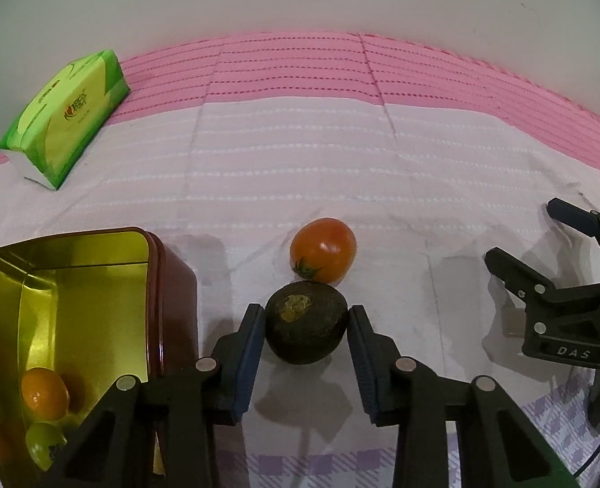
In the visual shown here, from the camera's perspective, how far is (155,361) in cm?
8.6

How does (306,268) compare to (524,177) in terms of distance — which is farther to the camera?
(524,177)

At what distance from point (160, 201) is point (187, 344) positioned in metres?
0.101

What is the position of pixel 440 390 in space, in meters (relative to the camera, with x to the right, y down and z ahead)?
(0.039, 0.041, 0.062)

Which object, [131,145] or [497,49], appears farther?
[497,49]

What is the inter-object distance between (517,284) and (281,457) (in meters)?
0.161

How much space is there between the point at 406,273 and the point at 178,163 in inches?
6.75

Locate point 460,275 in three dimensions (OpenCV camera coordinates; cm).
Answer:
(9.9, 2.0, 14.9)

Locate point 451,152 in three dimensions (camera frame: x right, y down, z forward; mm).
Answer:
(121, -74, 187)

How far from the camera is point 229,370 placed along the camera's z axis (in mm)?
77

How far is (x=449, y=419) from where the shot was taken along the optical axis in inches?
2.44

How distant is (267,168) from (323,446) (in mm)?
170

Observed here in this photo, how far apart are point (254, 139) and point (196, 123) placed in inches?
2.21

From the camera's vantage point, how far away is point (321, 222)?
0.135m

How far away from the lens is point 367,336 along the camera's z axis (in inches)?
3.63

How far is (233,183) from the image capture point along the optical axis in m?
0.173

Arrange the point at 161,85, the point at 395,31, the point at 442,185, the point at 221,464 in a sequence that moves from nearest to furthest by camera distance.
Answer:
the point at 221,464, the point at 442,185, the point at 161,85, the point at 395,31

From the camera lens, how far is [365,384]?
79mm

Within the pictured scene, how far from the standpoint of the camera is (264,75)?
22.3cm

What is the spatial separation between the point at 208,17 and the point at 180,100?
140 mm

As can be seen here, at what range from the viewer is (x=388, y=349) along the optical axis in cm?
8.6

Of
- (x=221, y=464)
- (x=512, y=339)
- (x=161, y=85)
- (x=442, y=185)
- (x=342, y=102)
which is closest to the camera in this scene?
(x=221, y=464)
